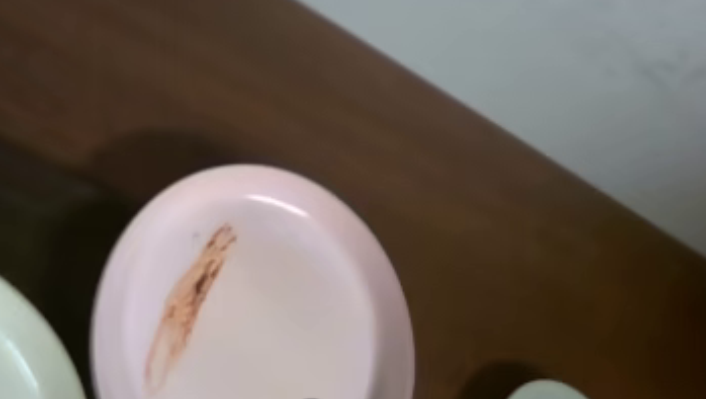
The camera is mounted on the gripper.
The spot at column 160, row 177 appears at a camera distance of 37 cm.
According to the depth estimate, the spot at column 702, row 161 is 68 cm from the camera.
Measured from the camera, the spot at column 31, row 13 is 36 cm away.
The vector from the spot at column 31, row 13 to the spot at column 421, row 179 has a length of 31 cm.
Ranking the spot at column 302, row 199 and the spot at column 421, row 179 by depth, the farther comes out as the spot at column 421, row 179.
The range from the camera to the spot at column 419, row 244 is 50 cm.
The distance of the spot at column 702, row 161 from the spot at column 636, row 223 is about 11 cm.
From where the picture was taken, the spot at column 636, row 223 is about 76 cm away.
